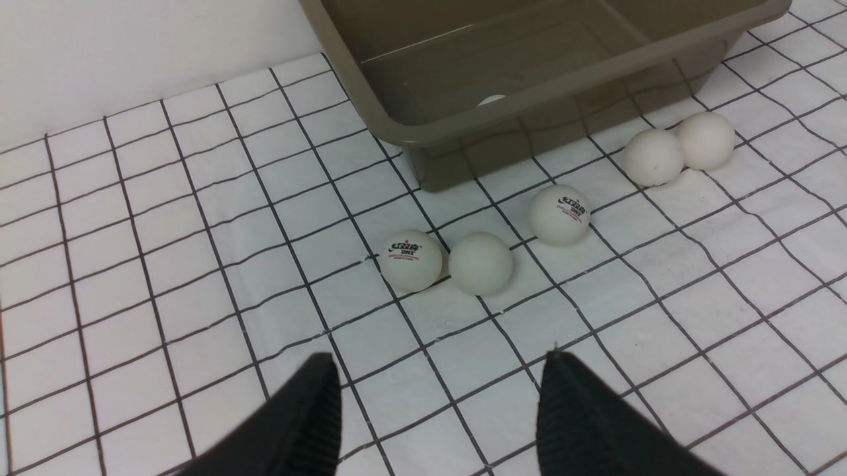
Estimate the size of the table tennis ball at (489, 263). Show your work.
Real size ≈ 4.0 cm
Edge pixels: (448, 263), (513, 263)
Apparent size = 513 - 448 = 65 px
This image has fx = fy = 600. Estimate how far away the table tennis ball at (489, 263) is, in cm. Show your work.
Depth = focal length · real size / apparent size = 600 · 4.0 / 65 = 36.9 cm
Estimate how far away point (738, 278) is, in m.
0.377
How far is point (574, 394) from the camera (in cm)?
9.5
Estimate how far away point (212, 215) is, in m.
0.433
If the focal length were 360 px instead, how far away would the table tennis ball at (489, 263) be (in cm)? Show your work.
Depth = focal length · real size / apparent size = 360 · 4.0 / 65 = 22.2 cm
